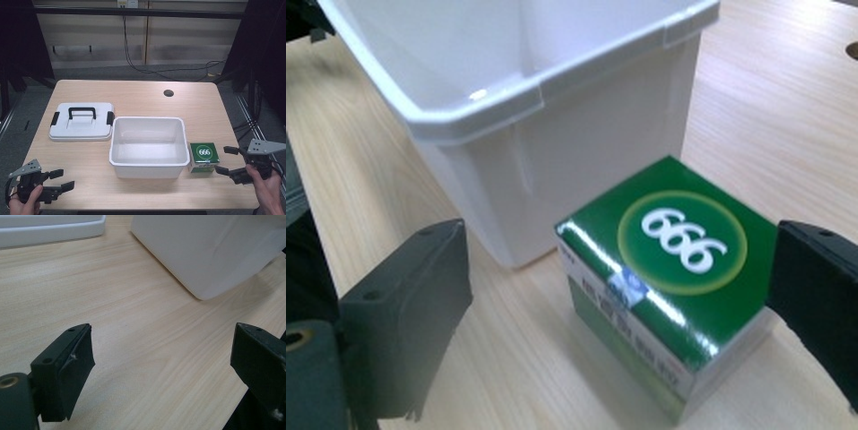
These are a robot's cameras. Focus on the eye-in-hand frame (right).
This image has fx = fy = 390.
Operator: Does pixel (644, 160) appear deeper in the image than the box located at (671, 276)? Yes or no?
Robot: yes
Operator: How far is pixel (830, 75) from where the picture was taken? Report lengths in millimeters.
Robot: Pixel (830, 75) sits about 361 millimeters away.
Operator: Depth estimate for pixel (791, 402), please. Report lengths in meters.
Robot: Close to 0.188 meters.
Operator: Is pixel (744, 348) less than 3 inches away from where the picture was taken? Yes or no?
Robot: no
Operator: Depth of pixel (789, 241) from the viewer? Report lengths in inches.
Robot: 3.5 inches or so.
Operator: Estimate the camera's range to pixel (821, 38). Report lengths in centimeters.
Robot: Depth: 40.6 centimeters.
